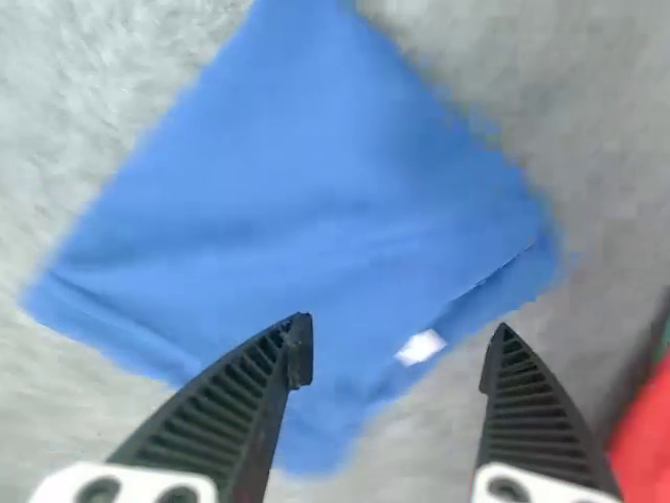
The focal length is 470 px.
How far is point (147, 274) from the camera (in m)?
0.217
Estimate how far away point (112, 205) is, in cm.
21.1
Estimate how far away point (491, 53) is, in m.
0.194
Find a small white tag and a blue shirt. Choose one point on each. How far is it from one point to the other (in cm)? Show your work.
Small white tag: at (421, 347), depth ≈ 22.0 cm
Blue shirt: at (303, 210), depth ≈ 20.9 cm
Gap in the image plane ≈ 8.3 cm
Depth gap = 22.0 - 20.9 = 1.1 cm
Distance = sqrt(gap in the image plane^2 + depth gap^2) = sqrt(8.3^2 + 1.1^2) = 8.4 cm
